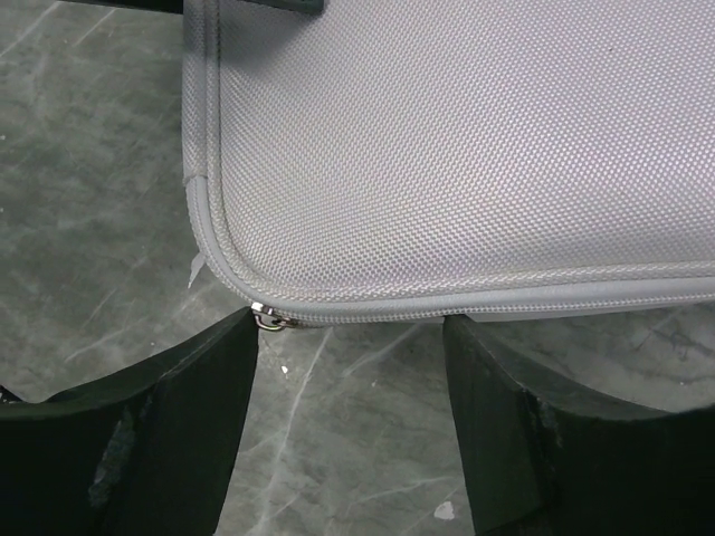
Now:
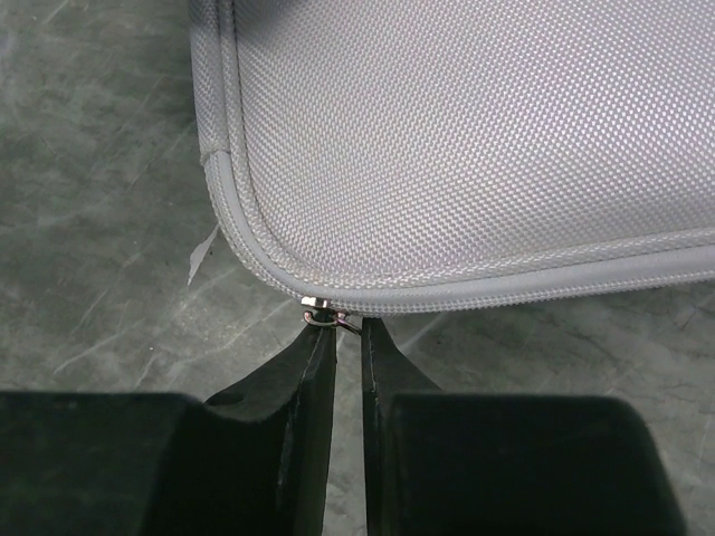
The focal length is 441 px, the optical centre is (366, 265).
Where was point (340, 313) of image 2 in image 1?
moved
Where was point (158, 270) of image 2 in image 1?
[162, 273]
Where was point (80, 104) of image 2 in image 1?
[101, 120]
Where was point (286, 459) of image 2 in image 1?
on the gripper
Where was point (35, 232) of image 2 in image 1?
[55, 234]
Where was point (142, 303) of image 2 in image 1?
[146, 302]
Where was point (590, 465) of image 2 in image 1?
on the gripper
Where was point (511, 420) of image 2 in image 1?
on the gripper
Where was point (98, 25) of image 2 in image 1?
[121, 49]
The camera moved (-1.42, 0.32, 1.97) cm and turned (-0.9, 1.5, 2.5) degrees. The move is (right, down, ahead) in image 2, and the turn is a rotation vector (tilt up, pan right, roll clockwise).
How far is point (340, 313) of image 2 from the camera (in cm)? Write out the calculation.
In image 1: it moved, so can't triangulate
Depth by eye ~ 12.8 cm
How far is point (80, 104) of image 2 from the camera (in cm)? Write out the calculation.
In image 1: (101, 120)
Lens distortion: small
Without the rotation = (101, 120) rotated by (0.9, -1.5, -2.5) degrees = (77, 122)
Disparity in y = 122 - 104 = 18 px
Pixels from centre = 122 - 265 = -143 px
Depth = (focal length * move down - pixels from centre * move ahead) / disparity = (441 * 0.32 - (-143) * 1.97) / 18 = (141.12 - (-281.71)) / 18 = 422.83 / 18 = 23.5 cm
